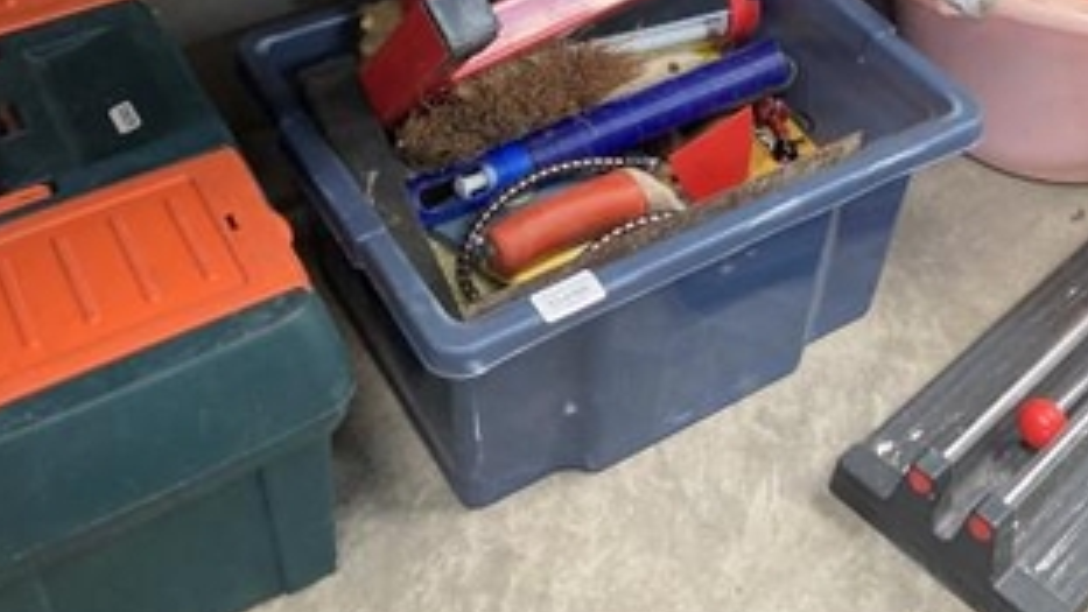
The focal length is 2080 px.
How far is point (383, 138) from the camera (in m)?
1.19
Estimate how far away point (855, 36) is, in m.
1.28
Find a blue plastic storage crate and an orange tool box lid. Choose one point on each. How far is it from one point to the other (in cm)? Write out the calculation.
Blue plastic storage crate: at (652, 295), depth: about 114.9 cm
Orange tool box lid: at (78, 288), depth: about 103.6 cm
Gap across the image: about 28.7 cm
Depth gap = 114.9 - 103.6 = 11.3 cm
Straight-line distance = sqrt(gap across the image^2 + depth gap^2) = sqrt(28.7^2 + 11.3^2) = 30.8 cm
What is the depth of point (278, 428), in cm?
104.2
